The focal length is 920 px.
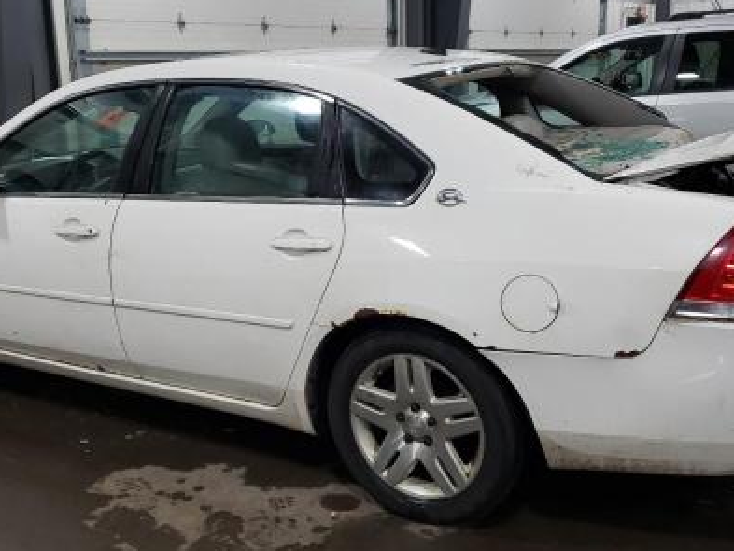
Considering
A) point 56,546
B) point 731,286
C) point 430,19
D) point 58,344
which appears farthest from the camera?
point 430,19

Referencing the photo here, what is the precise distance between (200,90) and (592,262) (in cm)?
158

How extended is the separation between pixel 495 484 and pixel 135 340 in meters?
1.40

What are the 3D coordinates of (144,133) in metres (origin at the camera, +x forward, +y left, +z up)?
(3.34, 0.80, 0.51)

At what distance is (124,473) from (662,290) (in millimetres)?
2033

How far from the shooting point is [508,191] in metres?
2.62

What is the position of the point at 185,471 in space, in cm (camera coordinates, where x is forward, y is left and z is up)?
(336, 66, -72)

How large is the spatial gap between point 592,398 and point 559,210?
521 mm

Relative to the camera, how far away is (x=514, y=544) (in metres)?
2.78

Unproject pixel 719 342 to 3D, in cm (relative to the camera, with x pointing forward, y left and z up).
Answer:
(236, -90, -17)

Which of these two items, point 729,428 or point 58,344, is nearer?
point 729,428

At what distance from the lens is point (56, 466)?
3445 mm

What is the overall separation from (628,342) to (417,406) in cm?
69

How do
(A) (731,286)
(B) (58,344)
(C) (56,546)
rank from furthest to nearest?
(B) (58,344) → (C) (56,546) → (A) (731,286)

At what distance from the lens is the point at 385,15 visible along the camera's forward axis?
458 inches

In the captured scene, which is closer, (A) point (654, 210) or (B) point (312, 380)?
(A) point (654, 210)

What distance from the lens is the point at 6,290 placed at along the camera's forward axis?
3642 mm

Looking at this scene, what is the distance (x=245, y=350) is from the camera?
3.04 meters

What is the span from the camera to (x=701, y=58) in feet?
21.6

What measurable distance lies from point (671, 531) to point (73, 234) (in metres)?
2.29

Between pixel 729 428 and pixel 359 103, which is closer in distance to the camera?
pixel 729 428

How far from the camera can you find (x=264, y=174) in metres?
3.07

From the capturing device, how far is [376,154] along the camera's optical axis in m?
2.85
